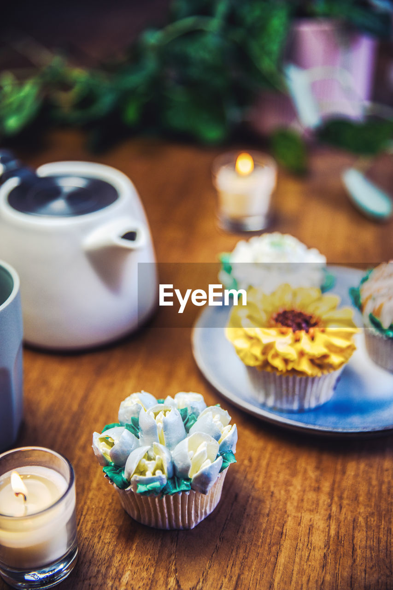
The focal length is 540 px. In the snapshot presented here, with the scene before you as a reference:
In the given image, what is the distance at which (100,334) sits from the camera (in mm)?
580

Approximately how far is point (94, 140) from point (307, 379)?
0.76 meters

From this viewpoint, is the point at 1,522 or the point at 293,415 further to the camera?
the point at 293,415

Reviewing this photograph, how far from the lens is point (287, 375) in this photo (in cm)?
46

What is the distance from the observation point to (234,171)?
2.85 feet

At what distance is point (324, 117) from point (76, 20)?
1.12 meters

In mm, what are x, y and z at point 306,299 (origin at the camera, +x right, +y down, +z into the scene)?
(101, 4, 502)

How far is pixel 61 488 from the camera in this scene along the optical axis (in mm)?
371

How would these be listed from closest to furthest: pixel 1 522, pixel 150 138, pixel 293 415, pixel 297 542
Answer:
pixel 1 522 → pixel 297 542 → pixel 293 415 → pixel 150 138

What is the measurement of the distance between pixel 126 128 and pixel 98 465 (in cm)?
82

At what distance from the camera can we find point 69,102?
114 cm

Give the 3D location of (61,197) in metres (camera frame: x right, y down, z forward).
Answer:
(-0.14, -0.10, 0.58)

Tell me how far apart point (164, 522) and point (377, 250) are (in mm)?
506

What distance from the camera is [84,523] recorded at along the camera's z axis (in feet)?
1.37

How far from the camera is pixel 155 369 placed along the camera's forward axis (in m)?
0.57

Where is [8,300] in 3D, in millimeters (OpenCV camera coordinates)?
(-143, 4, 413)

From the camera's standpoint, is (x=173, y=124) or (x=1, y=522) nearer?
(x=1, y=522)

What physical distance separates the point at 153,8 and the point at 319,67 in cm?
116

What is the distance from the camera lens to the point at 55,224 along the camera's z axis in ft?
1.77

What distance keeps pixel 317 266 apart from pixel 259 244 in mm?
74

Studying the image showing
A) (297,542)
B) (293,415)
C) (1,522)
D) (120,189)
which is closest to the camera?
(1,522)

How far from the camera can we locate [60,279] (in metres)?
0.55

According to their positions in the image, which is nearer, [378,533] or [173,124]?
[378,533]
